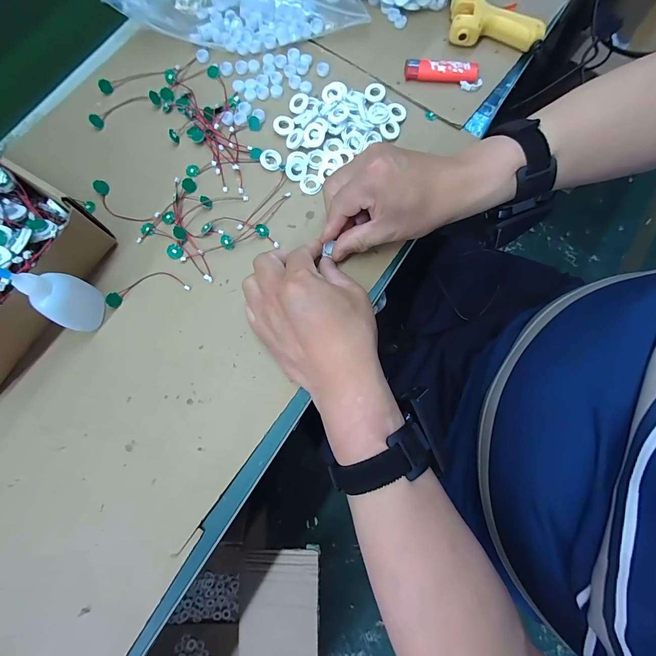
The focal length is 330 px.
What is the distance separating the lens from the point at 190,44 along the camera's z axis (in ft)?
1.279

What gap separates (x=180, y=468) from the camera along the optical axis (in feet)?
0.969

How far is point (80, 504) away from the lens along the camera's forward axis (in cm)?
28.8

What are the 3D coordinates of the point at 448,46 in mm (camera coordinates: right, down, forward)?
(143, -336, 399)

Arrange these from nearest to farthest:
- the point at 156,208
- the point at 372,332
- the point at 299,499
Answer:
1. the point at 372,332
2. the point at 156,208
3. the point at 299,499

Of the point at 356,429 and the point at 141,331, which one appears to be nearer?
the point at 356,429

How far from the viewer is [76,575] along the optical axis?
0.278 meters

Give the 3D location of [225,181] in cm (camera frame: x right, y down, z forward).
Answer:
(-11.0, -15.8, 36.0)

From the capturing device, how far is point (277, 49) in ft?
1.293

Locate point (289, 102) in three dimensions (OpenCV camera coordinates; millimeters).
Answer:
(-43, -255, 378)

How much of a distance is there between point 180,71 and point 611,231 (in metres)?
1.370

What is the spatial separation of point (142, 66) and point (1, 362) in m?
0.354

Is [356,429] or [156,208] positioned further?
[156,208]

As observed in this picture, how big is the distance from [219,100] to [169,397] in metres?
0.330

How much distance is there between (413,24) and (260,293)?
392 millimetres

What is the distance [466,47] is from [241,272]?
37.8 centimetres

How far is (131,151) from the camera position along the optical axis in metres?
0.372

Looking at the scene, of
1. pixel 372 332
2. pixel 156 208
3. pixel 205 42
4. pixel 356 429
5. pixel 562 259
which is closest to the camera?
pixel 356 429

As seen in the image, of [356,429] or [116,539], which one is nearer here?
[356,429]

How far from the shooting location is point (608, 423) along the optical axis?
0.239 meters

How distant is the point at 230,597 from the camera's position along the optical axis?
2.914 feet

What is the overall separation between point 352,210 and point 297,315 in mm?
108

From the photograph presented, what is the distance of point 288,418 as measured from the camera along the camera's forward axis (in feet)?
1.006
